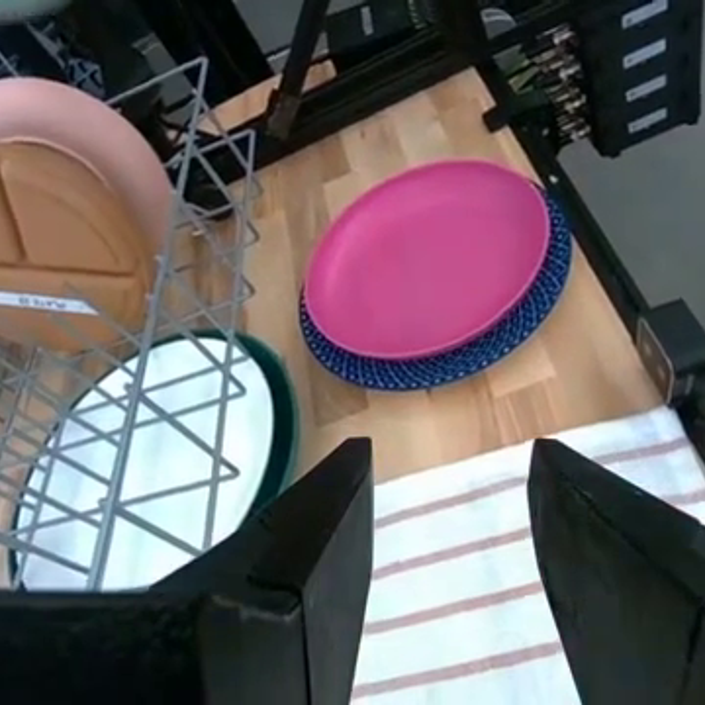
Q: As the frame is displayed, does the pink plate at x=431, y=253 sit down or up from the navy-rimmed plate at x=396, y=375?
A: up
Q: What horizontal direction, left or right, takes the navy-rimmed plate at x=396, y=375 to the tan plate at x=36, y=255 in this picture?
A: left
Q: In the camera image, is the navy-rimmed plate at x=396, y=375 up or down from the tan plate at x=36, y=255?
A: down
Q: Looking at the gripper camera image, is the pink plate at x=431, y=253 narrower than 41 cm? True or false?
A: true
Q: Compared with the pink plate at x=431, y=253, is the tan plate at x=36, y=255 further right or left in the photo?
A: left
